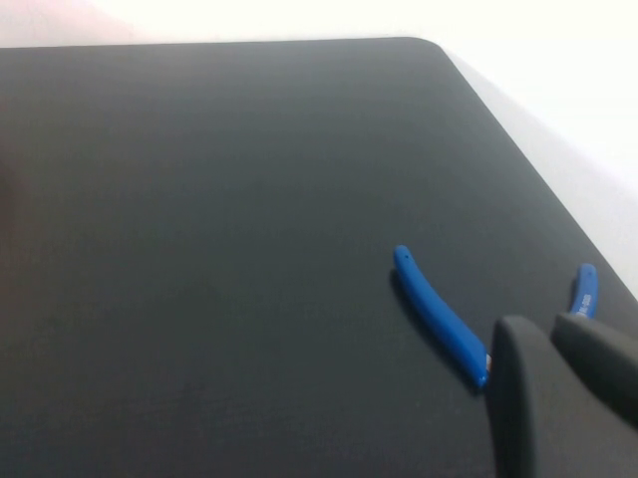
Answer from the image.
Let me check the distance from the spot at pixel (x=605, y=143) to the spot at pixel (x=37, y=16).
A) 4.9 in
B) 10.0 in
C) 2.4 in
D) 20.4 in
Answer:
D
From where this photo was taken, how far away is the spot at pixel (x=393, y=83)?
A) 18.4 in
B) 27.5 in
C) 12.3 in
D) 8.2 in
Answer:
A
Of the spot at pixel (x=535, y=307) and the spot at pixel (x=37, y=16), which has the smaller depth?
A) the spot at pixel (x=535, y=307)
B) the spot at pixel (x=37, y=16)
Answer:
A
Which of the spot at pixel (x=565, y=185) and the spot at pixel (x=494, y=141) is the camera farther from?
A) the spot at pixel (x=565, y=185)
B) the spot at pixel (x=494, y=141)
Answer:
A
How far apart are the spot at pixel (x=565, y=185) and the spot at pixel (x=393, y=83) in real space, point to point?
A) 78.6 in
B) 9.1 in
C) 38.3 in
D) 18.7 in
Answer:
B
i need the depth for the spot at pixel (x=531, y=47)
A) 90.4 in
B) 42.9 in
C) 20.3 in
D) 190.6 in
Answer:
C
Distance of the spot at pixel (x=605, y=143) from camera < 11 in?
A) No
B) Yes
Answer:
A
